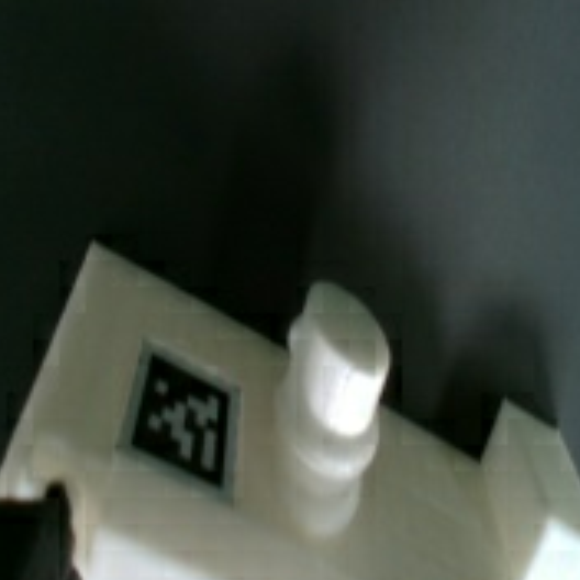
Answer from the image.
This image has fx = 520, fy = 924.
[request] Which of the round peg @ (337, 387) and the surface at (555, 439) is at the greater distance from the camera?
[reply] I think the surface at (555, 439).
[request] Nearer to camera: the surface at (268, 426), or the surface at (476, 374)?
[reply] The closer one is the surface at (268, 426).
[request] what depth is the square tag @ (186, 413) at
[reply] 4.7in, roughly.
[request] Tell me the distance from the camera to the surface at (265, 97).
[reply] 5.2in, roughly.
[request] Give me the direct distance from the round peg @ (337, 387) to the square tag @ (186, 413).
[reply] They're about 1.4in apart.
